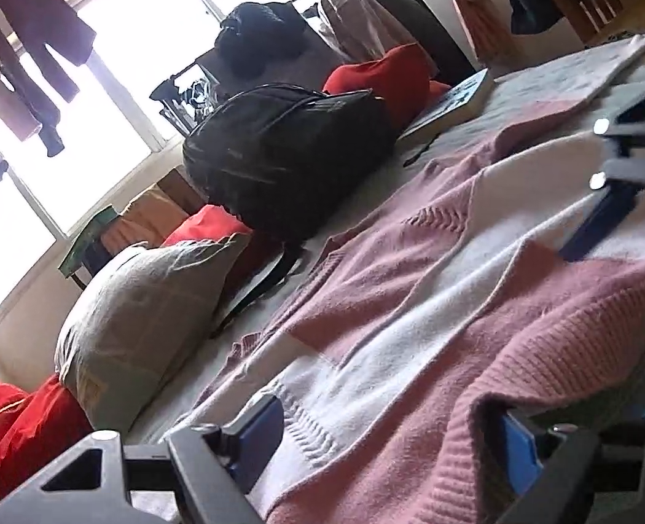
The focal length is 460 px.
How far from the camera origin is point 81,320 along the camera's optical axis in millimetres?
892

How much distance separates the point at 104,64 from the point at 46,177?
0.74 meters

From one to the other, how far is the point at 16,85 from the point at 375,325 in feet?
7.01

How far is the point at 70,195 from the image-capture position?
7.793 feet

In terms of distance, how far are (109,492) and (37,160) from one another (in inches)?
112.01

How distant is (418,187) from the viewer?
1.892 feet

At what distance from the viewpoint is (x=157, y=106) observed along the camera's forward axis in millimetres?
2532

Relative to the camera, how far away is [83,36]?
1.36m

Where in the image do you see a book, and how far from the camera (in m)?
(454, 105), 0.846 m

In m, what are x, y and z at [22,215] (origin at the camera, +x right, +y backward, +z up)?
(-1.774, -2.264, 0.301)

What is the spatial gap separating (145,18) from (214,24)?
448 millimetres

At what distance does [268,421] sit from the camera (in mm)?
129

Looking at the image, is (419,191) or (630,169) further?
(419,191)

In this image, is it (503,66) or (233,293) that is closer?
(233,293)

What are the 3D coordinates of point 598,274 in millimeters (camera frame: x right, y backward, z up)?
(160, -233, -5)

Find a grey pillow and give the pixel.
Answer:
[140,313]

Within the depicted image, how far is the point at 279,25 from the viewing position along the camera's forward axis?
6.020 feet

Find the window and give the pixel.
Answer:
(126,18)

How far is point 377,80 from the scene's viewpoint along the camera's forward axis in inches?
42.40

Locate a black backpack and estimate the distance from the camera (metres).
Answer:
(288, 153), 0.775 metres

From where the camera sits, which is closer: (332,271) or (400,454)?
(400,454)
